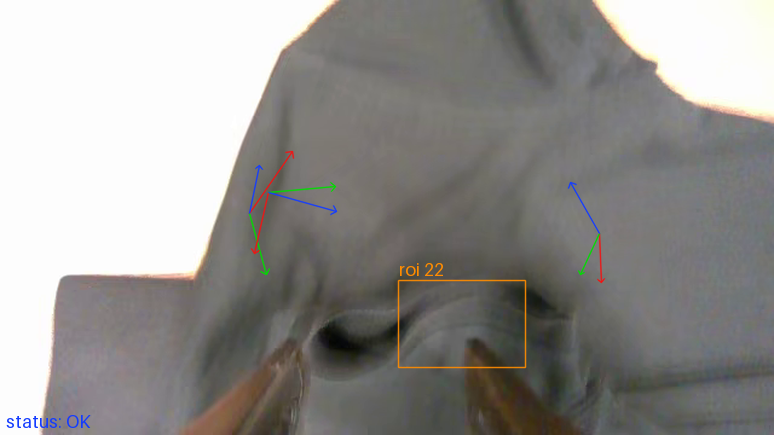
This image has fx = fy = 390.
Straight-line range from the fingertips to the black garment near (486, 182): 14cm.
